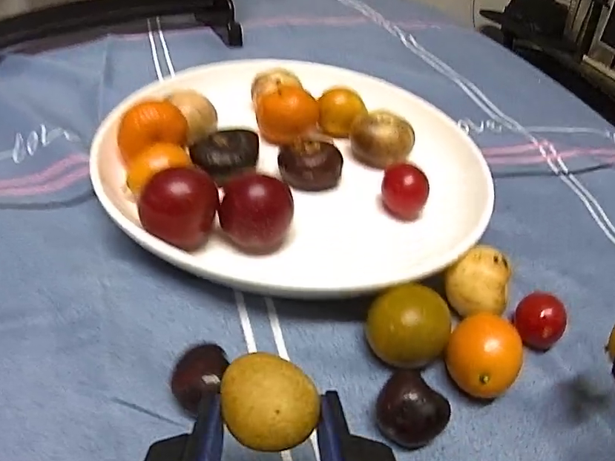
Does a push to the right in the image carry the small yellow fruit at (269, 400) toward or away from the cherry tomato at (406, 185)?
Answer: toward
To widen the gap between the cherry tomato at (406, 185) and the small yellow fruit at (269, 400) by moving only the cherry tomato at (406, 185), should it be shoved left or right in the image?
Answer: right
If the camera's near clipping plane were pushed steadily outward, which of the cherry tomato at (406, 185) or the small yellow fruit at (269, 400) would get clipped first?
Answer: the small yellow fruit
